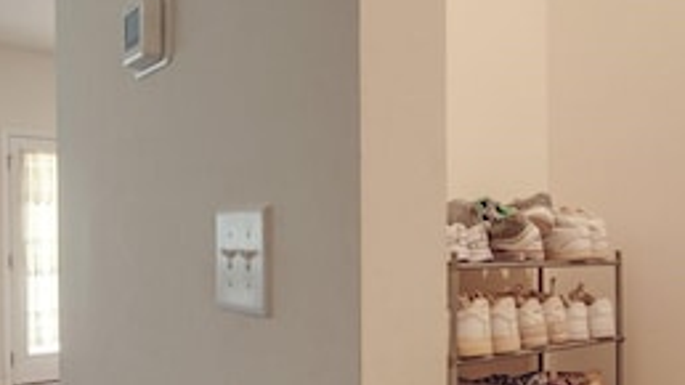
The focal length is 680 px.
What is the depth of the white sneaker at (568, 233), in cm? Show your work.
Edge pixels: (568, 211), (568, 261)
Actual span across the view ~ 11.7 cm
Apparent span = 261 - 211 = 50 px
Distance from the camera = focal length * actual span / apparent span = 680 * 11.7 / 50 = 159.1 cm
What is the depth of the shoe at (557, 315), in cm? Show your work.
Edge pixels: (550, 285), (559, 343)
Actual span across the view ~ 12.9 cm
Apparent span = sqrt((559 - 550)**2 + (343 - 285)**2) = 59 px
Distance from the camera = focal length * actual span / apparent span = 680 * 12.9 / 59 = 148.7 cm
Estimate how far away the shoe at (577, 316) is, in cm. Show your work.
Edge pixels: (578, 285), (582, 340)
Actual span across the view ~ 12.7 cm
Apparent span = sqrt((582 - 578)**2 + (340 - 285)**2) = 55 px
Distance from the camera = focal length * actual span / apparent span = 680 * 12.7 / 55 = 157.0 cm
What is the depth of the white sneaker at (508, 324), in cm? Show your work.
Edge pixels: (503, 296), (508, 353)
Actual span across the view ~ 12.0 cm
Apparent span = sqrt((508 - 503)**2 + (353 - 296)**2) = 57 px
Distance from the camera = focal length * actual span / apparent span = 680 * 12.0 / 57 = 143.2 cm
